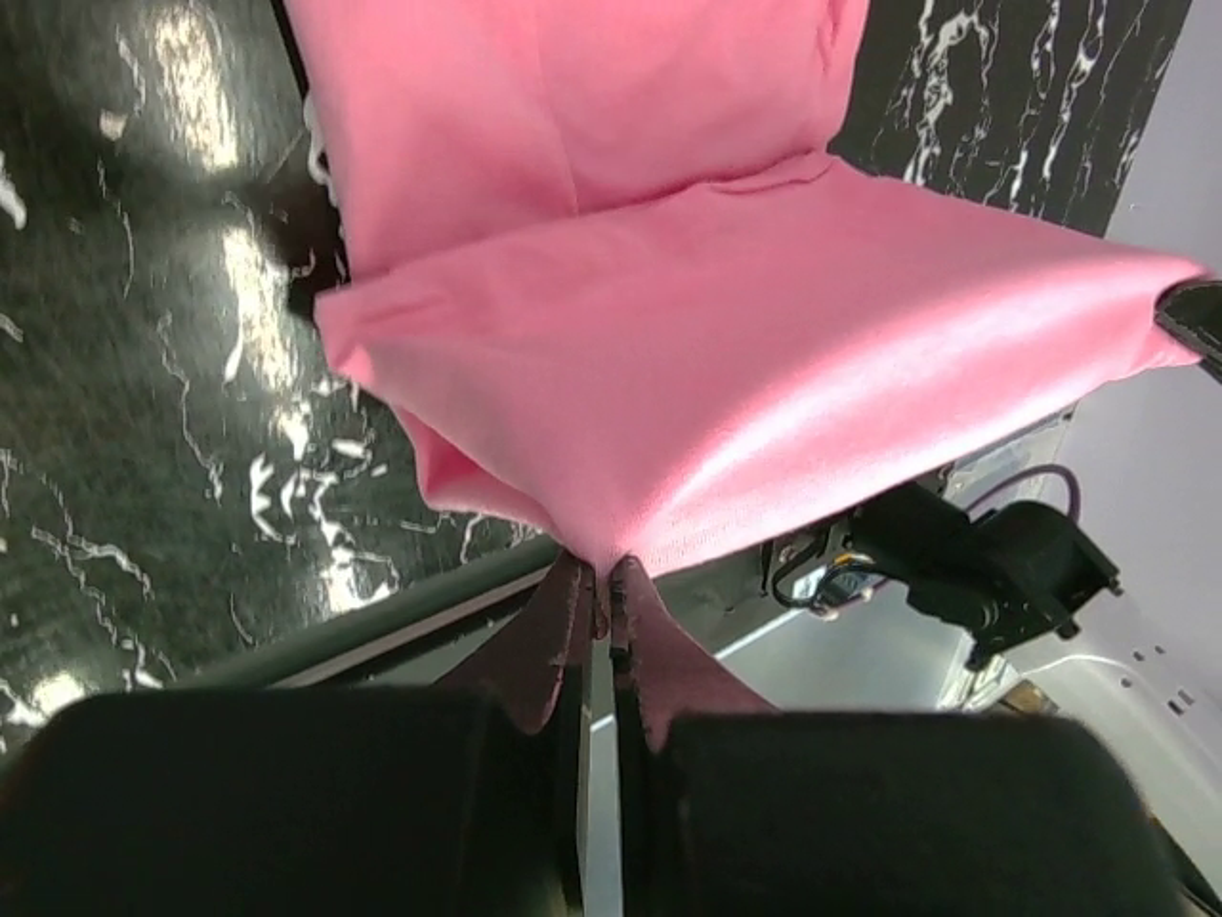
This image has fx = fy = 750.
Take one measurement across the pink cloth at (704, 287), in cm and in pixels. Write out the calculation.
Actual size ≈ 25.8 cm
Opposite edges: (348, 287), (1163, 287)
Size in pixels = 1163 - 348 = 815 px
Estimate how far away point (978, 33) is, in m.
0.378
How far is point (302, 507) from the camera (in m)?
0.283
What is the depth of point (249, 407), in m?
0.254
